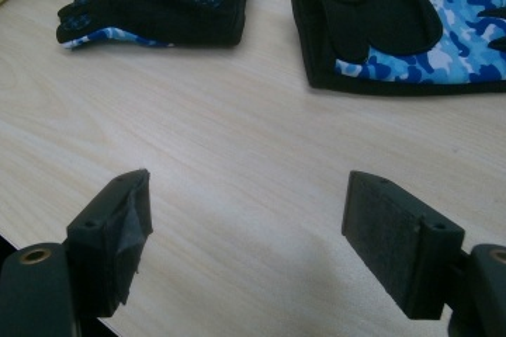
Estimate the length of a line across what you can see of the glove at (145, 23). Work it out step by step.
Real size: about 11.3 cm
Endpoints: (61, 23), (243, 23)
Apparent size = 243 - 61 = 182 px
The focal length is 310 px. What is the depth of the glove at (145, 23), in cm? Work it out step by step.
Depth = focal length * real size / apparent size = 310 * 11.3 / 182 = 19.2 cm
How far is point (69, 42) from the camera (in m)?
0.185
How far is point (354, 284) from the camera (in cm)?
11.6
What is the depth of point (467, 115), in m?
0.148
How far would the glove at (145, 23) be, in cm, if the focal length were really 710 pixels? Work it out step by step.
Depth = focal length * real size / apparent size = 710 * 11.3 / 182 = 44.1 cm
